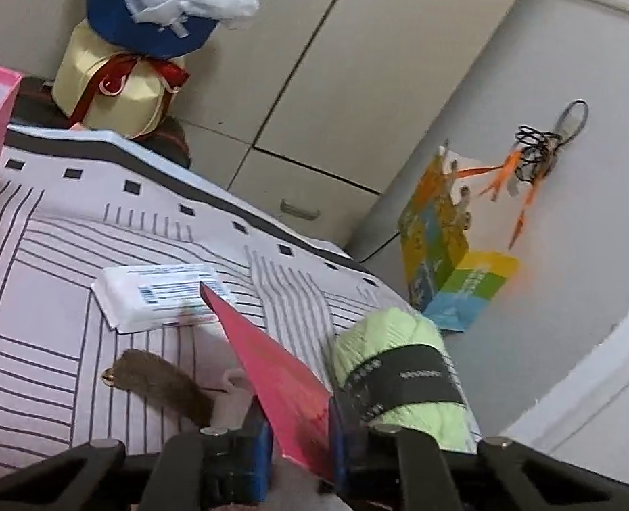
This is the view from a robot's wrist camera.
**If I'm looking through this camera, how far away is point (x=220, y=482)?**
Close to 92 millimeters.

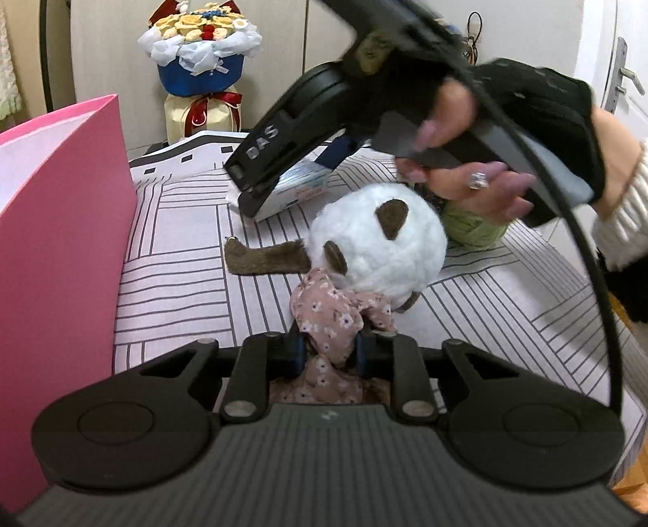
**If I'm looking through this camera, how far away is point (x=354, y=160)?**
Close to 365 millimeters.

